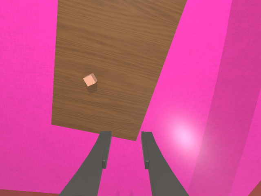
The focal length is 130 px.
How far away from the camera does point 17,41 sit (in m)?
0.298

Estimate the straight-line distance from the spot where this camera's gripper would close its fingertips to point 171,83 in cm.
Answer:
27.2

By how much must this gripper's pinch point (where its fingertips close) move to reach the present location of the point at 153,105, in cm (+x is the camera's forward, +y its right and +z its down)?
(26.1, 6.8, -0.9)

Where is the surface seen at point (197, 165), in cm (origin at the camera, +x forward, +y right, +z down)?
(47.3, 24.1, 24.3)

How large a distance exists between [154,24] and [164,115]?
24.3 centimetres

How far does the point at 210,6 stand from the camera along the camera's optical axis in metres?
0.285

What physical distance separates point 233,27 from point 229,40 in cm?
2.8

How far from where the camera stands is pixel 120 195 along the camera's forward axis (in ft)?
1.721

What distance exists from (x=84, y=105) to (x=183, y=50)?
293 mm

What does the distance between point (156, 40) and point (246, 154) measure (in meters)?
0.502

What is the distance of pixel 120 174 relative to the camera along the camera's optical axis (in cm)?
47.8

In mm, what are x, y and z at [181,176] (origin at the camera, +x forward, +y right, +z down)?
(492, 191, 292)

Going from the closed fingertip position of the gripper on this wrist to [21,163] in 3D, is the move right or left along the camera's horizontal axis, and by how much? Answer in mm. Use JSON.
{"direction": "left", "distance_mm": 363}

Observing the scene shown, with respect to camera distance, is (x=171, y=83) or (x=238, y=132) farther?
(x=238, y=132)

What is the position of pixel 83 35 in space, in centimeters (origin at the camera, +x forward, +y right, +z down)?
(29.8, -10.7, -14.1)

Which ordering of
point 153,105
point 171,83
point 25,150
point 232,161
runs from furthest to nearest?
1. point 232,161
2. point 25,150
3. point 153,105
4. point 171,83

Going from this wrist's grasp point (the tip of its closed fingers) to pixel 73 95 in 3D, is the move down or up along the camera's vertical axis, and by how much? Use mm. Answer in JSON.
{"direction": "up", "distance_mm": 38}

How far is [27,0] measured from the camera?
10.60 inches

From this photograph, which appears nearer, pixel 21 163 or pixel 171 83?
pixel 171 83

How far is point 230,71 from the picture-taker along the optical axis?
34.2cm

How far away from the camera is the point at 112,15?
284 mm

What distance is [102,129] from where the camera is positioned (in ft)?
1.308

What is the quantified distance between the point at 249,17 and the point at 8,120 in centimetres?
66.9

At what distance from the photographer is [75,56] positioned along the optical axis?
314mm

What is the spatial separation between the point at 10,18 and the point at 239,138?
701 millimetres

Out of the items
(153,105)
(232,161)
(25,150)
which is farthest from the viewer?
(232,161)

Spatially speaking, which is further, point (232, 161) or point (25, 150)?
point (232, 161)
